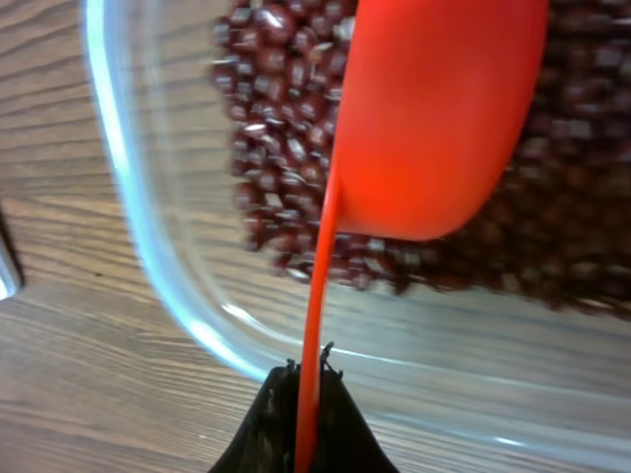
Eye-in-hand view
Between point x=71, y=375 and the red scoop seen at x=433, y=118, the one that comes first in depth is the red scoop seen at x=433, y=118.
